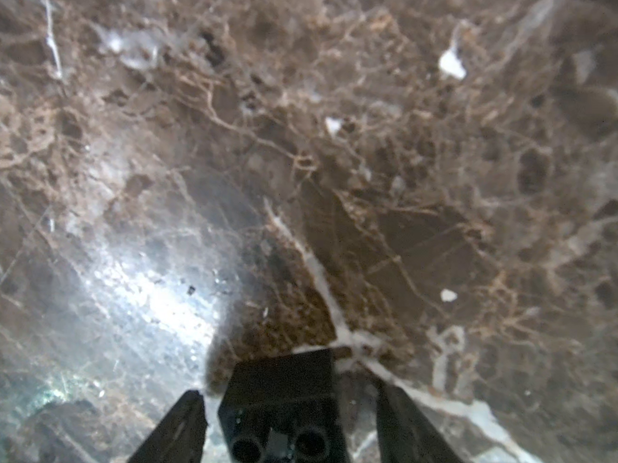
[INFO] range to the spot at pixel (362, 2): 7.6 cm
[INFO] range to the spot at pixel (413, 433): 7.5 cm
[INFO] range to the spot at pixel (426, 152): 8.3 cm
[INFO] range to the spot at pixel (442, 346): 9.5 cm
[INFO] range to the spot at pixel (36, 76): 8.2 cm
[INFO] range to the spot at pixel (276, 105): 8.2 cm
